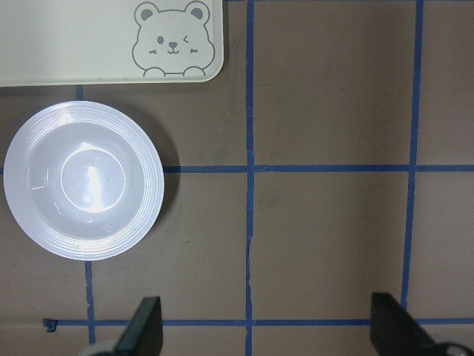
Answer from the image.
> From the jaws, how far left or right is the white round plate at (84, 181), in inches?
9 to the left
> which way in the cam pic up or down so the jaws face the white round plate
up
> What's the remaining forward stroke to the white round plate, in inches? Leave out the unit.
13
